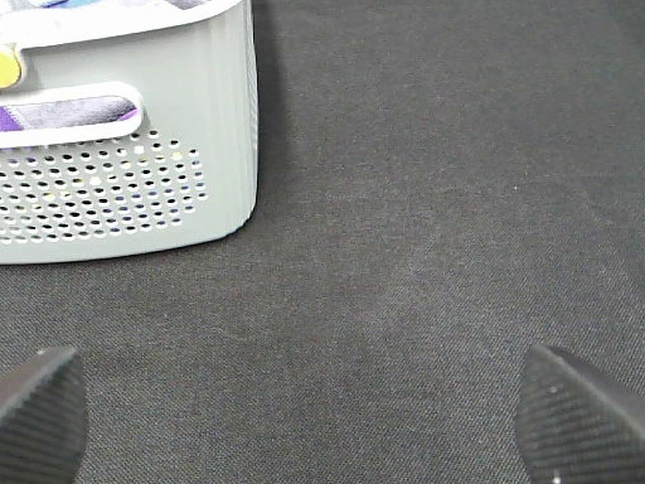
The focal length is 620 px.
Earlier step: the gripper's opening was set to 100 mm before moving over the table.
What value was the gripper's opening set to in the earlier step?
The gripper's opening was set to 100 mm.
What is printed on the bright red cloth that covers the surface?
The cloth covering the surface is not bright red; it is dark grey or black.
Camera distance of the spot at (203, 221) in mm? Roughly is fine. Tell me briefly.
Maybe 411 mm.
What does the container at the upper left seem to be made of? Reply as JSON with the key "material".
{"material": "plastic"}
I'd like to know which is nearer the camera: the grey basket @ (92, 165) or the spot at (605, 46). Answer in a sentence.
The grey basket @ (92, 165) is closest.
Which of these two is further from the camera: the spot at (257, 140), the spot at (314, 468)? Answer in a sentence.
The more distant is the spot at (257, 140).
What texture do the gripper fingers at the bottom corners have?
Ridged, with parallel grooves
